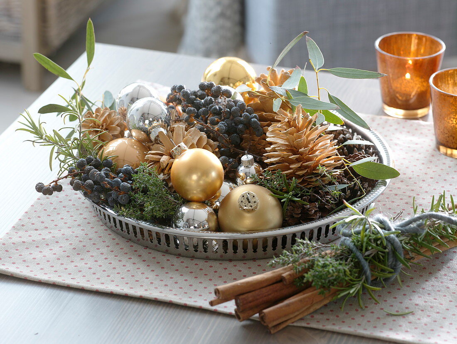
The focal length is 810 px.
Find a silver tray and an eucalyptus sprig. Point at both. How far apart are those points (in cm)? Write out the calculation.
Silver tray: at (238, 240), depth ~ 78.0 cm
Eucalyptus sprig: at (324, 108), depth ~ 79.9 cm
Gap in the image plane ~ 15.3 cm
Depth gap = 79.9 - 78.0 = 1.9 cm
Distance = sqrt(gap in the image plane**2 + depth gap**2) = sqrt(15.3**2 + 1.9**2) = 15.4 cm
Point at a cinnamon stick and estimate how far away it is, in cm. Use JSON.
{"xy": [250, 283], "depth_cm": 71.6}
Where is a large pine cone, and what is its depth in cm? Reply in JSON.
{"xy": [301, 148], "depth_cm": 79.7}
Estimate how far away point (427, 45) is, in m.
1.086
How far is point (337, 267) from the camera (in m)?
0.713
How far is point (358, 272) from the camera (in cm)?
73.3
